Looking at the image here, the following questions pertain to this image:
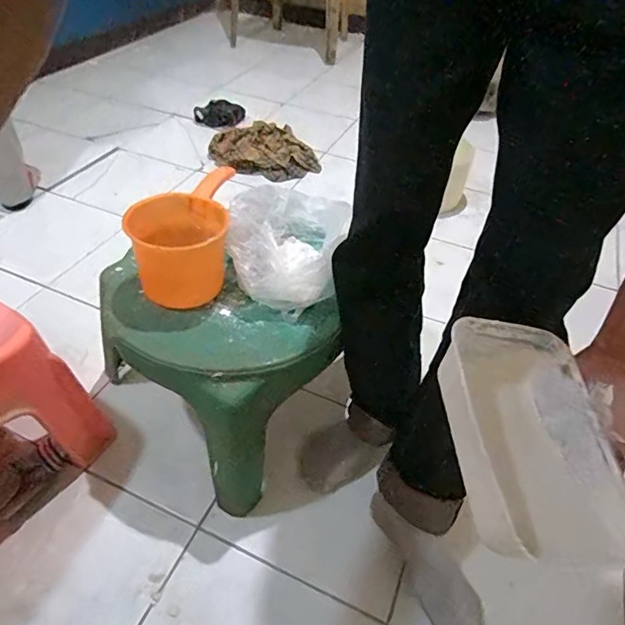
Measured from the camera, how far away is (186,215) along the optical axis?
69.3cm

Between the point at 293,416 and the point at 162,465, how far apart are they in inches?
8.82

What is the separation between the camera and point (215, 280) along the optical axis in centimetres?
69.4

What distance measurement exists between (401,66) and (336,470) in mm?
576

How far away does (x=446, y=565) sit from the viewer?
677 mm

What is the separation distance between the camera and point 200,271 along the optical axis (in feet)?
2.183

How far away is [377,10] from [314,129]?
5.228 ft

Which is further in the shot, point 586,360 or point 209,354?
point 209,354

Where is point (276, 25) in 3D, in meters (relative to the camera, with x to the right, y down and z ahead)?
(-0.168, -1.331, 2.233)

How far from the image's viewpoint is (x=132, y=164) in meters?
1.424

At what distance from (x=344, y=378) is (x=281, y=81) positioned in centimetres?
171.4

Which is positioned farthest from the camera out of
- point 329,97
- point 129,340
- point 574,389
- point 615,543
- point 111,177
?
point 329,97

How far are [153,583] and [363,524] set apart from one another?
0.998ft

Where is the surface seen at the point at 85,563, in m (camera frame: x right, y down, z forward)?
(-0.316, 0.349, 0.671)

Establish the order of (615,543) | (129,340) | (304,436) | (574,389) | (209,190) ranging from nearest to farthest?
(615,543), (574,389), (129,340), (209,190), (304,436)

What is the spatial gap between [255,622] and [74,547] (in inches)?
10.90

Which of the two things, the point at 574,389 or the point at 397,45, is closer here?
the point at 574,389

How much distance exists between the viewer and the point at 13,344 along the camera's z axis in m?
0.595

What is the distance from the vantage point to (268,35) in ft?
7.377

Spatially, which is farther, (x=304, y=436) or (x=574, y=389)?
(x=304, y=436)

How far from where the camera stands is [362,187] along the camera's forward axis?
59.5 centimetres

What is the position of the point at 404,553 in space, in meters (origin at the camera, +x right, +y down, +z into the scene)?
(0.132, 0.346, 0.694)

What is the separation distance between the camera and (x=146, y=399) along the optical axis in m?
0.857
